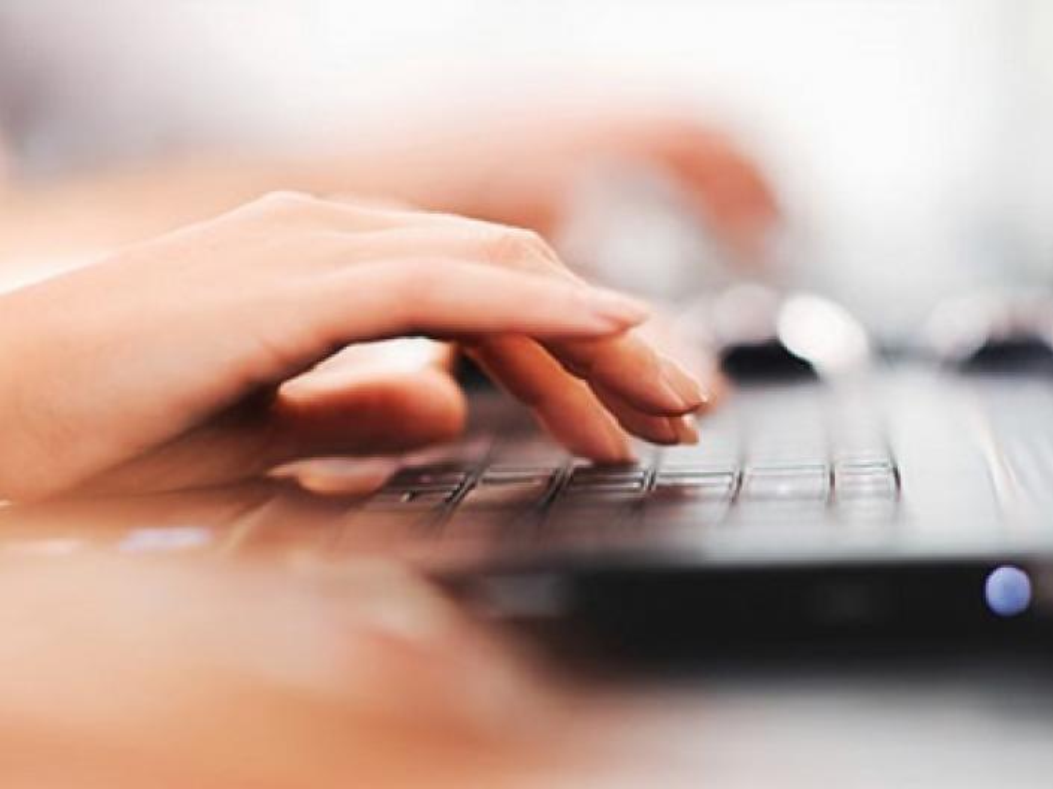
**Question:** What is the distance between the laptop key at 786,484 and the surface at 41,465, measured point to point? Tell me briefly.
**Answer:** 14.6 centimeters

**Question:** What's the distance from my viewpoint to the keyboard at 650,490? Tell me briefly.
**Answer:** Looks like 51.5 centimeters.

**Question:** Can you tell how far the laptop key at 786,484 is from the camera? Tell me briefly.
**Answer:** 50.9 centimeters.

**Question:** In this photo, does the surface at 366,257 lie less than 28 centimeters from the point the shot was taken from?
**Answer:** no

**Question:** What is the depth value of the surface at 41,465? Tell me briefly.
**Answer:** Maybe 50.5 centimeters.

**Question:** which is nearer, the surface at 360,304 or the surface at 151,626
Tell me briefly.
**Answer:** The surface at 151,626 is closest.

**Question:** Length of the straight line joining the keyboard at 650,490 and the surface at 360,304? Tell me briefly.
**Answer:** Straight line: 6.9 centimeters.

